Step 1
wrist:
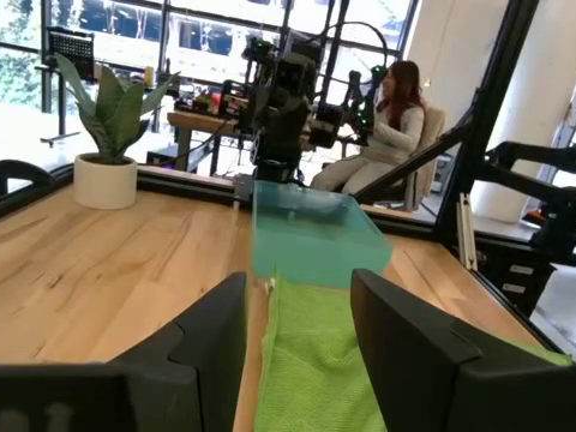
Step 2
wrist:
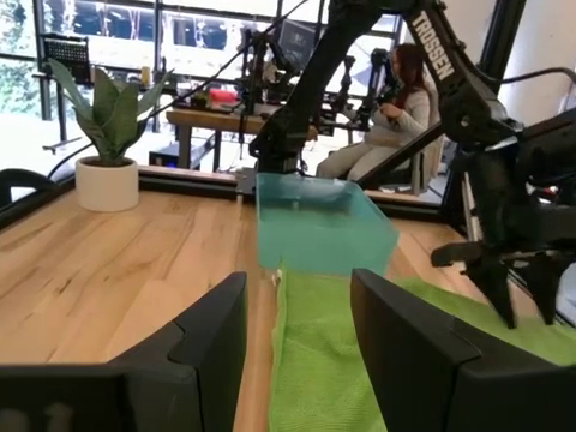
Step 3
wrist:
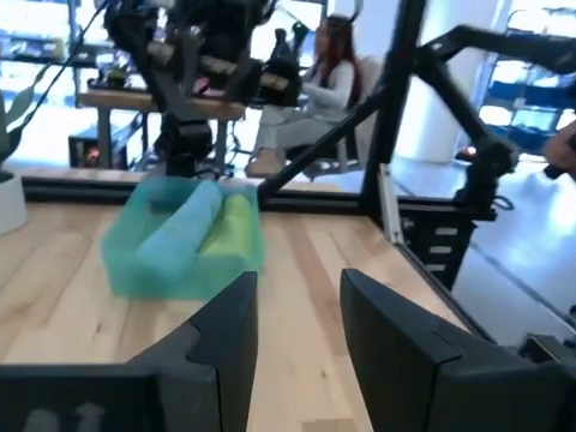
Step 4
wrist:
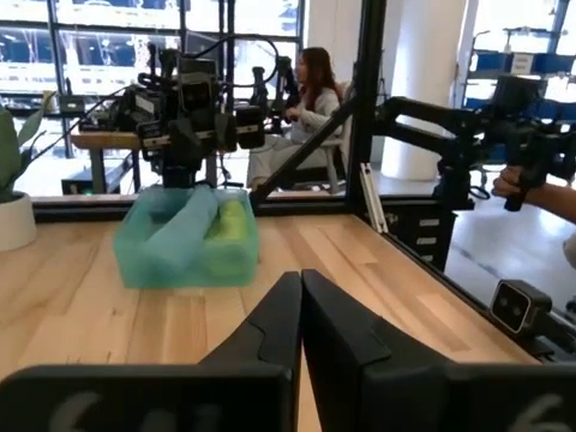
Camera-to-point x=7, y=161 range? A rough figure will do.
53 centimeters
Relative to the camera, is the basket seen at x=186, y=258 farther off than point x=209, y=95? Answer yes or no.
No
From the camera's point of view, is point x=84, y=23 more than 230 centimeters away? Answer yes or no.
Yes
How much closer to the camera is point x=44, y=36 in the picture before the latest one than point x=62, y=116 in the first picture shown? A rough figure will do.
96 centimeters
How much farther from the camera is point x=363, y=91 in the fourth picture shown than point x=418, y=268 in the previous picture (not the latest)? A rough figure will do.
15 centimeters
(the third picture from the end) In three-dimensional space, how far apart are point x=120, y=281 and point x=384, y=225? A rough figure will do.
35 centimeters
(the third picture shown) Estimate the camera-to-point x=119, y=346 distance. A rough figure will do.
37 centimeters
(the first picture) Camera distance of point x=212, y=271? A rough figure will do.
50 centimeters
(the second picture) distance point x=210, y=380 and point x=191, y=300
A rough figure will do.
38 centimeters
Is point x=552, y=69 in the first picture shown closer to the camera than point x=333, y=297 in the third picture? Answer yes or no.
No
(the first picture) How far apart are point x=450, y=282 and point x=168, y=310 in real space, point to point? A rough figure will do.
44 centimeters
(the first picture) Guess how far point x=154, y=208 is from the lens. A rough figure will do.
67 centimeters
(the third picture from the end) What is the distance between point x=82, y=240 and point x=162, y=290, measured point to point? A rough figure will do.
17 centimeters
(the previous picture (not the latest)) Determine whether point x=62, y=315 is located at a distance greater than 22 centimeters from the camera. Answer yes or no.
Yes
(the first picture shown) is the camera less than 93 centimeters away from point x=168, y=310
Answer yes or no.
Yes
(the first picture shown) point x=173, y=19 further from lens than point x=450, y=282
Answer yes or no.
Yes
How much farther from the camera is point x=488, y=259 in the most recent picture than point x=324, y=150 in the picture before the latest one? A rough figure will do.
180 centimeters
